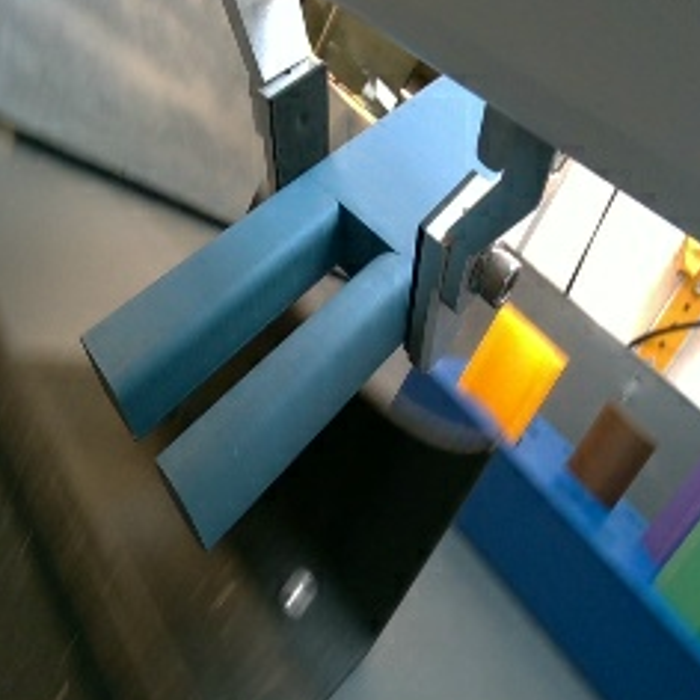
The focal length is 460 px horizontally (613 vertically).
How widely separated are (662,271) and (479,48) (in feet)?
2.033

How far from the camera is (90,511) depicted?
0.123 m

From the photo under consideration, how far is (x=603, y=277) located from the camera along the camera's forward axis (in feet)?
1.967

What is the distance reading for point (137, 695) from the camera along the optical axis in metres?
0.102

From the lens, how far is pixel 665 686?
0.778 feet

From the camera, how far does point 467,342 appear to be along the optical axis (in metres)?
0.572

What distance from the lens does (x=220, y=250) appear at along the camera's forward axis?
0.117m

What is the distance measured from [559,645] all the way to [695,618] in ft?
0.239

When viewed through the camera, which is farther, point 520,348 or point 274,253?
point 520,348

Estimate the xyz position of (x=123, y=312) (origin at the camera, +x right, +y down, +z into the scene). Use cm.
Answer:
(-5.2, -0.6, 10.4)

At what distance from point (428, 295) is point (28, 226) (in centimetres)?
20.4

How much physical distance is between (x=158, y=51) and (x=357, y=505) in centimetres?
34.1

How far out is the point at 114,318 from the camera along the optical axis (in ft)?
0.338

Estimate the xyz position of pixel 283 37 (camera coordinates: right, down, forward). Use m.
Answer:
(-0.019, -0.066, 0.129)

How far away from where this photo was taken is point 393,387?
0.416 meters

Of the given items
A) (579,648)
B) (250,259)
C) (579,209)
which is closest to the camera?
(250,259)

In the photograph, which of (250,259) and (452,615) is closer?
(250,259)

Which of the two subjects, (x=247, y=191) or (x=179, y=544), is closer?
(x=179, y=544)

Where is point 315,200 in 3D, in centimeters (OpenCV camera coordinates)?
(-1.0, -3.2, 13.1)

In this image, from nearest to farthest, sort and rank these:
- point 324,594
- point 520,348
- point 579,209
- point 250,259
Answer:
point 250,259 < point 324,594 < point 520,348 < point 579,209

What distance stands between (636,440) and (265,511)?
288 mm

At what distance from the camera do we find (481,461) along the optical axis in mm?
143

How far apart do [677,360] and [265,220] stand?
1.890 ft
